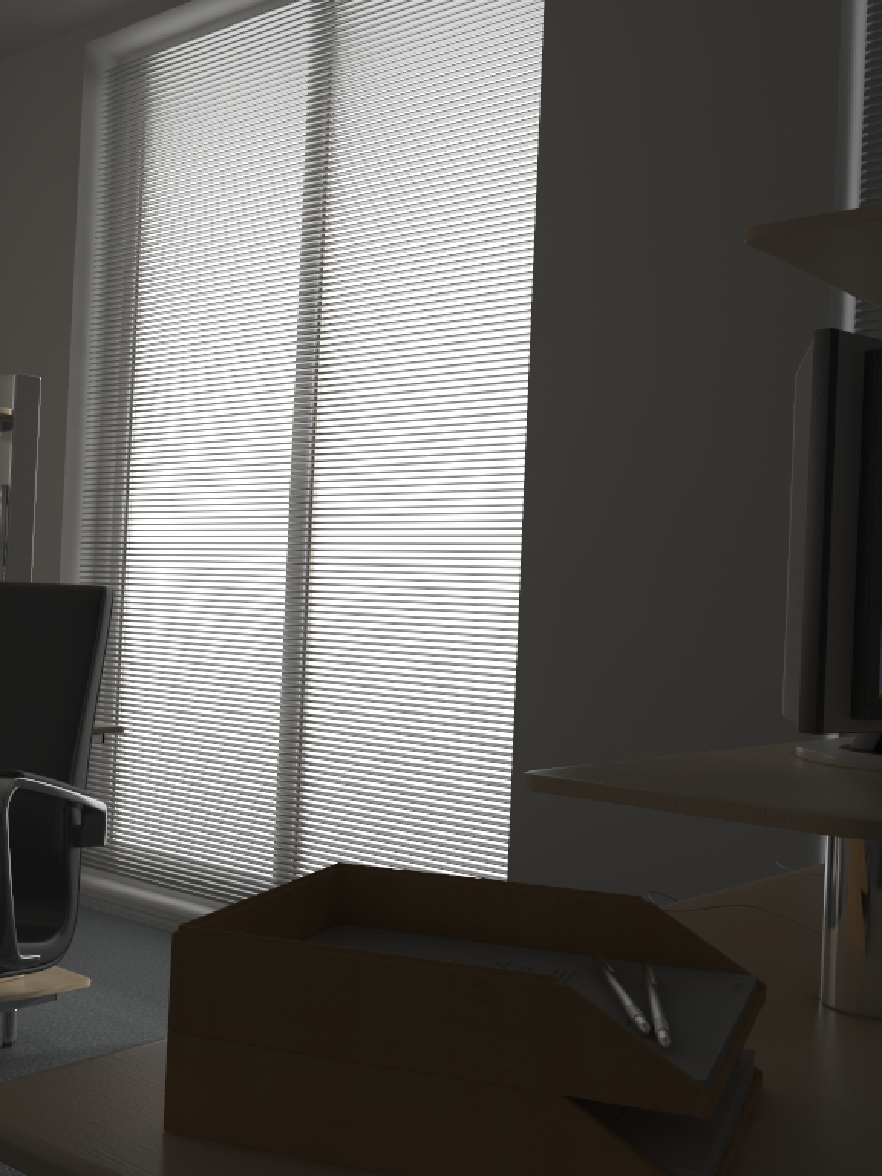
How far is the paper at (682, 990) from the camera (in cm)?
82.8
